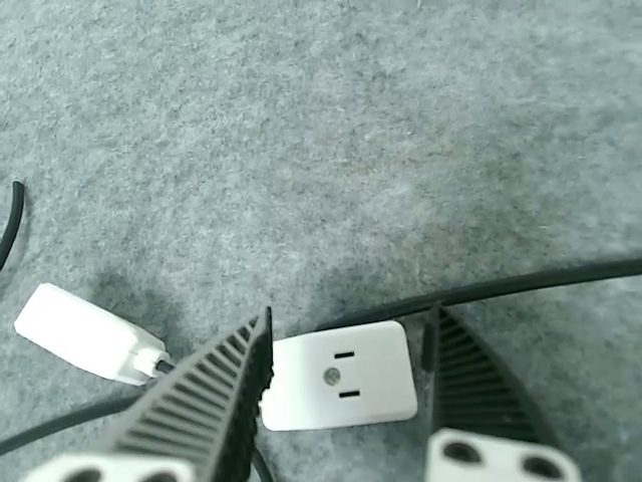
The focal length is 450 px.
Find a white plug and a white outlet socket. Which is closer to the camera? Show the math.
White plug: at (70, 326), depth ~ 16.0 cm
White outlet socket: at (344, 377), depth ~ 14.0 cm
Depths: 14.0 < 16.0
Closer to the camera: white outlet socket
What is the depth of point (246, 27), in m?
0.237
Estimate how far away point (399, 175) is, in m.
0.185
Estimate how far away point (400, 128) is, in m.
0.192
